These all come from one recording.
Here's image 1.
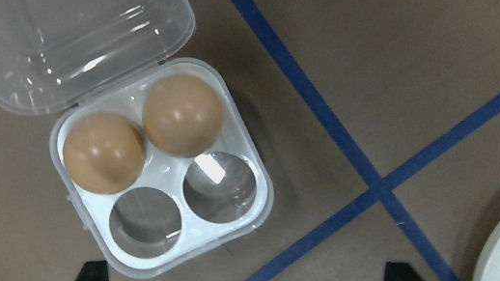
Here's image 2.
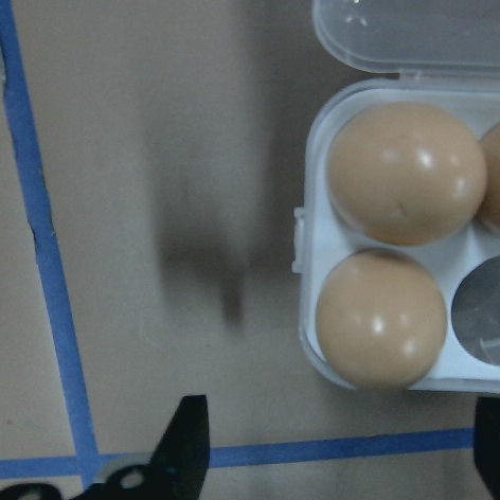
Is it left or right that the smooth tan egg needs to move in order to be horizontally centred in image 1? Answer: right
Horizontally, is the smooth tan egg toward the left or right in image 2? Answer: right
